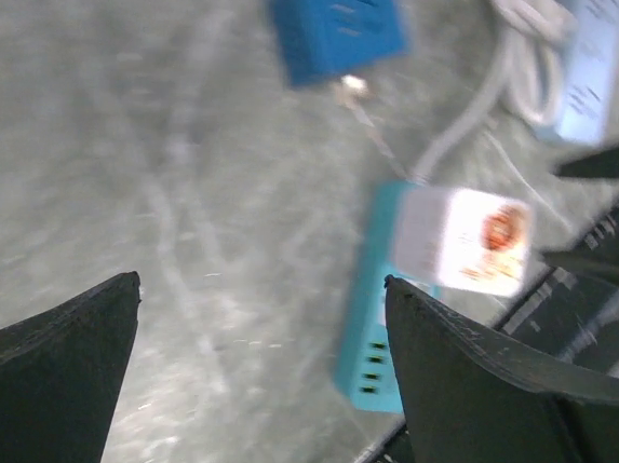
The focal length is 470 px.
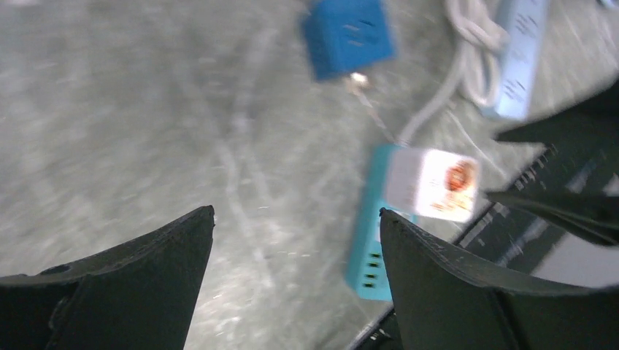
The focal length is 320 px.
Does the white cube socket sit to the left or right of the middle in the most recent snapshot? Right
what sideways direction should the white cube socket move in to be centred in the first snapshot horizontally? Left
